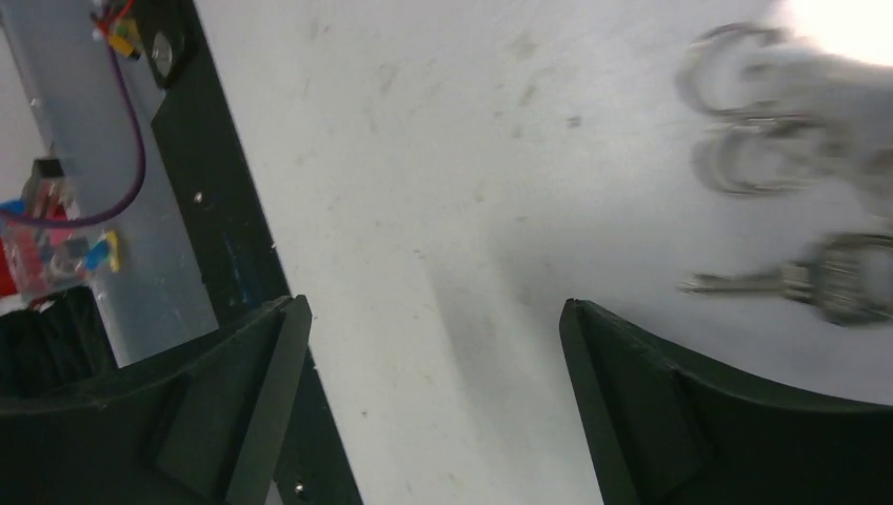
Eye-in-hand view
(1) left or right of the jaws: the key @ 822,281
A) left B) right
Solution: B
